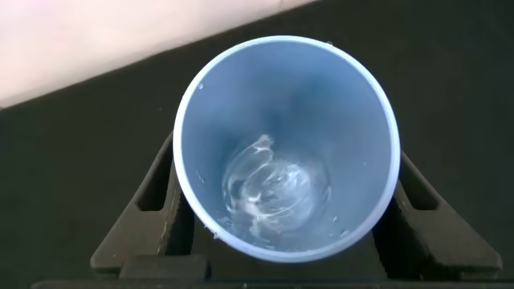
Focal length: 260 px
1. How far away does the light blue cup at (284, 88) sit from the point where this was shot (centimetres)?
11
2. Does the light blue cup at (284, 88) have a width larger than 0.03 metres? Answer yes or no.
Yes
